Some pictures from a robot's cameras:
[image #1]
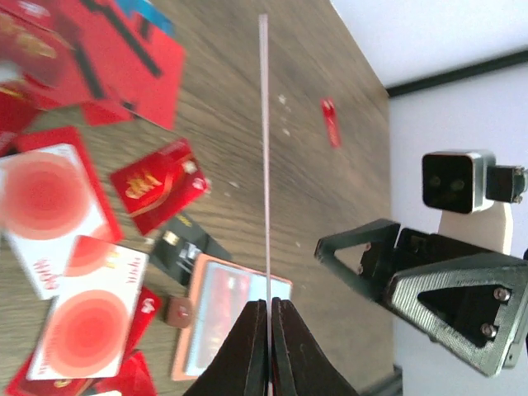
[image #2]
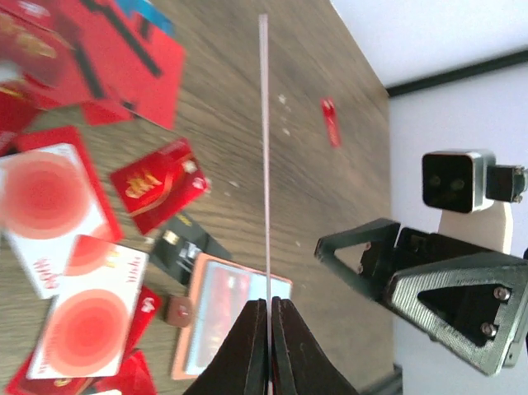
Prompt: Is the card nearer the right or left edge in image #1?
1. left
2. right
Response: 1.

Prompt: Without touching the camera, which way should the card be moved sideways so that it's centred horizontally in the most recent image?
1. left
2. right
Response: 2.

